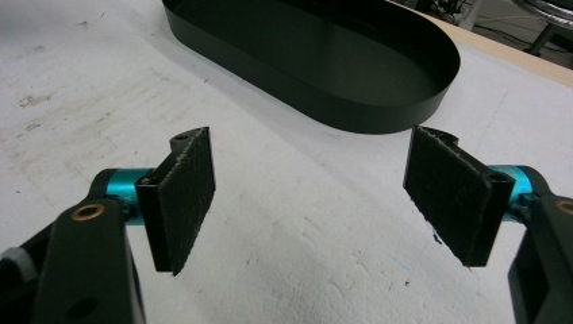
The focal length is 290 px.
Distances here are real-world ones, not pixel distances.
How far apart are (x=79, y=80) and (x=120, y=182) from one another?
0.723 feet

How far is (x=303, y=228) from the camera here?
175 mm

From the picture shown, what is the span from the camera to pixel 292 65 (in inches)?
10.63

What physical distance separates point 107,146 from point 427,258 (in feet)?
0.721

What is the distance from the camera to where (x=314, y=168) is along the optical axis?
0.202 meters

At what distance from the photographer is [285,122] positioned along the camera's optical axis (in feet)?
0.744

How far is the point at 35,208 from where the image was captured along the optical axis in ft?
0.573

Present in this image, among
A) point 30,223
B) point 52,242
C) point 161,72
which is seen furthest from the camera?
point 161,72

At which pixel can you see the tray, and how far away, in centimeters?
[377, 118], 20.8 centimeters

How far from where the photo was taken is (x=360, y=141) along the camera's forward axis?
0.715 ft

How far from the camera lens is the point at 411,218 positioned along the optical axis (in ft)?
0.596

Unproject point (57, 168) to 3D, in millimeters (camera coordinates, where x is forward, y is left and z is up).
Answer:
(192, 151, -4)

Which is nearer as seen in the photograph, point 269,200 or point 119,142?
point 269,200

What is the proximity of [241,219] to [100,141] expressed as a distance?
12.0 centimetres

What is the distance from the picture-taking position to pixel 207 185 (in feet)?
0.355

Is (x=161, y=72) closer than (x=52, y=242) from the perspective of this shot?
No

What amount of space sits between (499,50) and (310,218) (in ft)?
1.042

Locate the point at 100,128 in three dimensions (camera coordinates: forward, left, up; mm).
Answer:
(215, 136, 24)
